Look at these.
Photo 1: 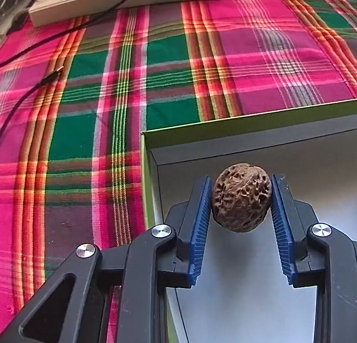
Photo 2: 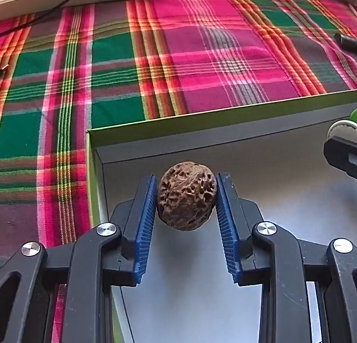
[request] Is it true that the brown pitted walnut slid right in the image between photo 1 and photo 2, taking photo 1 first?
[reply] no
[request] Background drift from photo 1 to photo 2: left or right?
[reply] left
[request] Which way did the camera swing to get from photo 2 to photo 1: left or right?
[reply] left
